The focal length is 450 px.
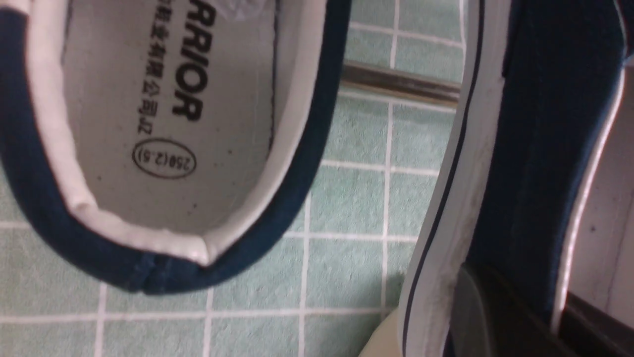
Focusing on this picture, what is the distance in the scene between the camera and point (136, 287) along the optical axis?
0.076 meters

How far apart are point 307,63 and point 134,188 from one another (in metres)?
0.059

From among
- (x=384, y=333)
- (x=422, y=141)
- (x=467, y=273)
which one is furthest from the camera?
(x=422, y=141)

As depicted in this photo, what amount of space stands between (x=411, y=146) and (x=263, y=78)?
5.98 inches

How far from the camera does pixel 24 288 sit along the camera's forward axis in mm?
191

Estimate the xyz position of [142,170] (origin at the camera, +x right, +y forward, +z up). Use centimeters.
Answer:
(-4.7, 12.1, 0.3)

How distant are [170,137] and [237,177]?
22 millimetres

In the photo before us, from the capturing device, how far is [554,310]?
0.089 m

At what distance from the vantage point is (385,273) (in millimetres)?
255

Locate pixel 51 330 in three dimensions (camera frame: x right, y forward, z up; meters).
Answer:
(-0.115, 0.194, -0.066)

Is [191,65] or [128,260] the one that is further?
[191,65]

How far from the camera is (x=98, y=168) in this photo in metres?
0.117

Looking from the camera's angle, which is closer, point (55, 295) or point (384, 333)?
point (55, 295)

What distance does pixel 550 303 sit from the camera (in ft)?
0.284

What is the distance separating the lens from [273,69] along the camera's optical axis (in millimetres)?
139

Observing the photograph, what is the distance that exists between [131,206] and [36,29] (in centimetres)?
5.3

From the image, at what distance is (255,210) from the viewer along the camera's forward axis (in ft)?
0.282

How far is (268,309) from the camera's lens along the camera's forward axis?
229 mm

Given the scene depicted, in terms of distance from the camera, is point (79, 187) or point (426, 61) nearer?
point (79, 187)

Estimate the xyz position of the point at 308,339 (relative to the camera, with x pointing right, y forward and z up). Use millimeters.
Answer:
(-4, 235, -85)

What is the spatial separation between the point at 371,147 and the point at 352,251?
0.061 metres

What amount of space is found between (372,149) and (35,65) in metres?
0.199

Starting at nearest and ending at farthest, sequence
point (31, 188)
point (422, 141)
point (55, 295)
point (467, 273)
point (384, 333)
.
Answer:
point (31, 188) < point (467, 273) < point (55, 295) < point (384, 333) < point (422, 141)
